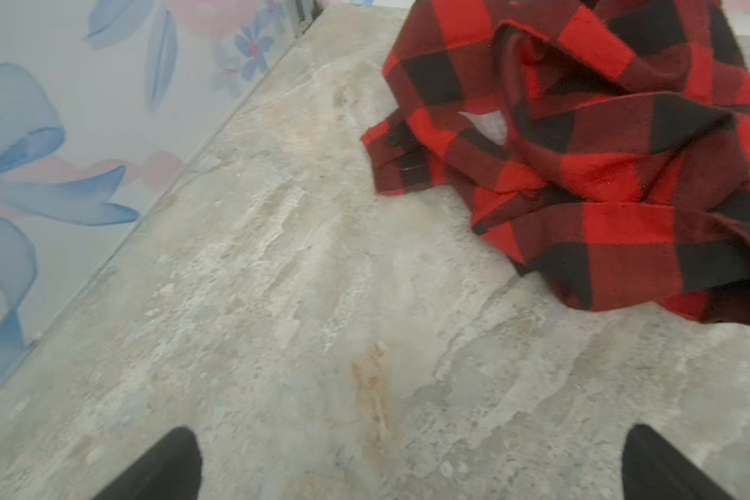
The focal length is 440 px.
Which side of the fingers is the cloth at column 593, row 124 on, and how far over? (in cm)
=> I'd say 9.9 cm right.
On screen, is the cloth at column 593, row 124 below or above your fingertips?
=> In the photo, the cloth at column 593, row 124 is above the fingertips.
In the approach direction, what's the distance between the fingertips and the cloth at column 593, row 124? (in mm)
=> Roughly 159 mm ahead of the tips.
